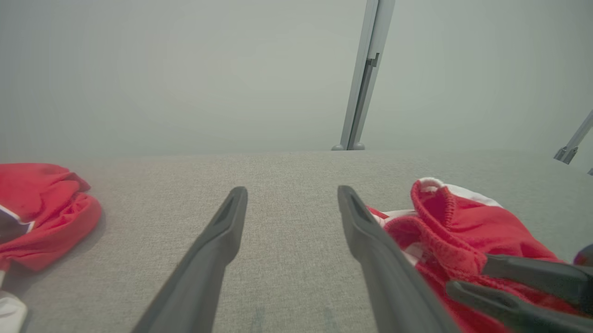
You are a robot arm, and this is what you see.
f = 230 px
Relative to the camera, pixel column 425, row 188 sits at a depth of 7.5 in.
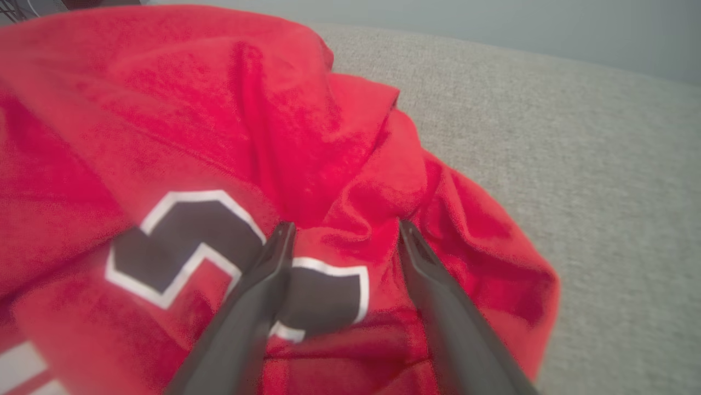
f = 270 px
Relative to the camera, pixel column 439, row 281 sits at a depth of 2.9 in.
